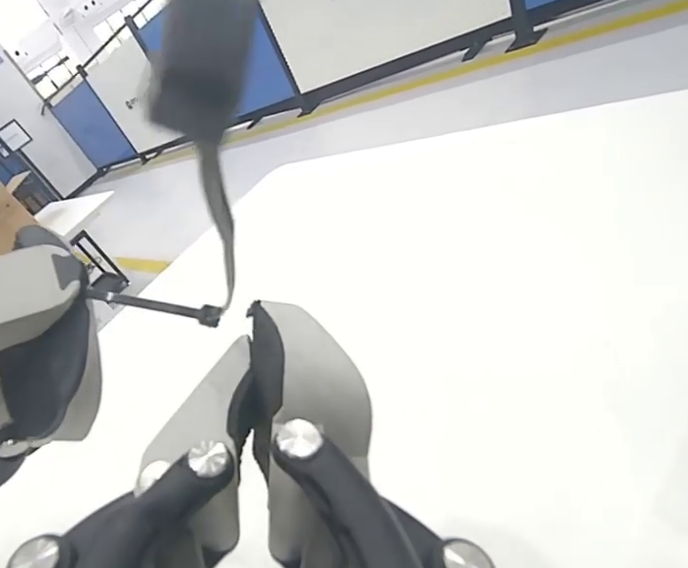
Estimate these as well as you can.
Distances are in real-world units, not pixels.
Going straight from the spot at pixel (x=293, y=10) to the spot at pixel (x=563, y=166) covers 2988 mm.
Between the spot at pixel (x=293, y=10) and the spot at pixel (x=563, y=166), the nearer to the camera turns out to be the spot at pixel (x=563, y=166).
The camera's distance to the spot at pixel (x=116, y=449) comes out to 349 mm.
